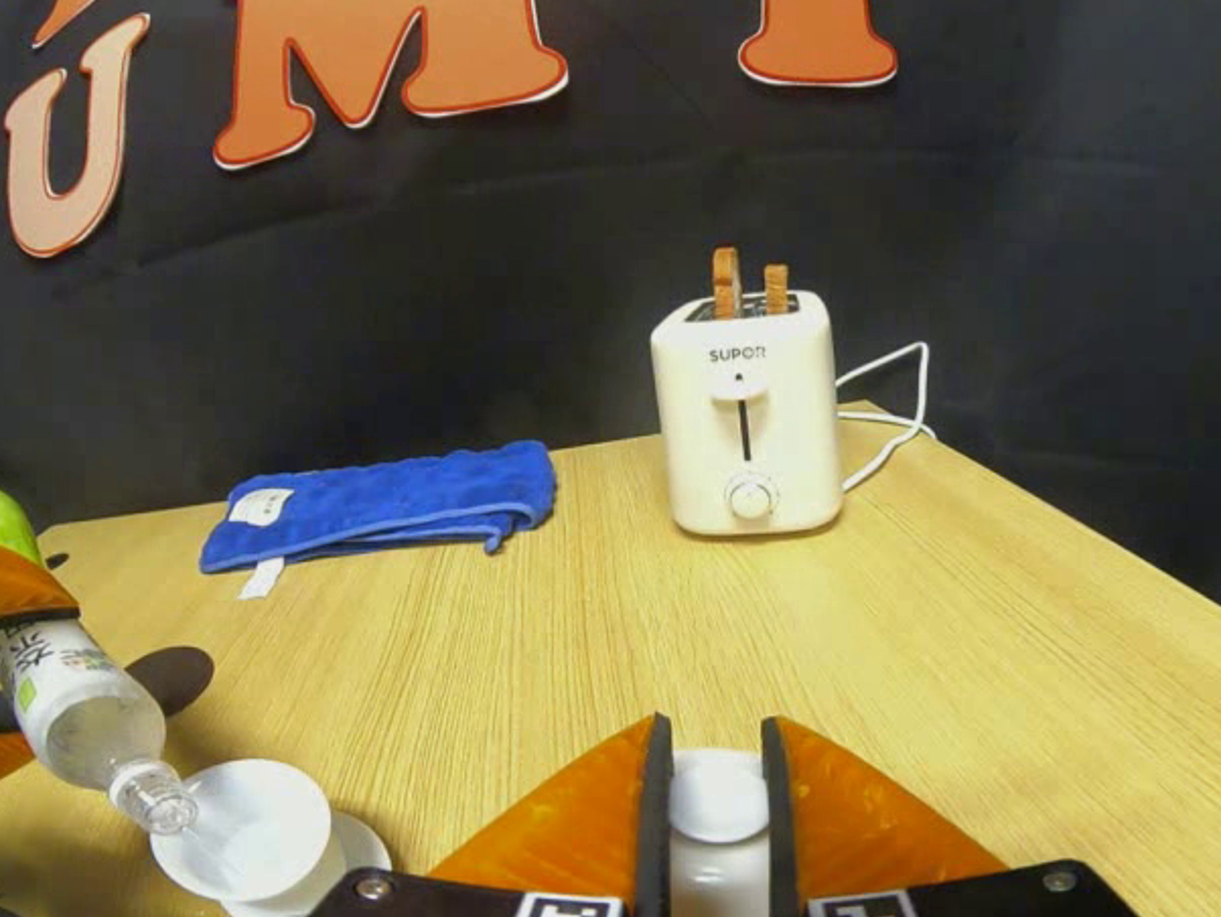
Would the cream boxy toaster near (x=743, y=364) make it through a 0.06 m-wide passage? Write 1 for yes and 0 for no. 0
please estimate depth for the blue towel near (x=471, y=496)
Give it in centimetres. It's about 55.7 cm away.
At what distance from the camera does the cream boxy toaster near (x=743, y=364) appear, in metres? 0.427 m from the camera.
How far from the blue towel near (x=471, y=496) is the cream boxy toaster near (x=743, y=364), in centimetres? ~29.0 cm
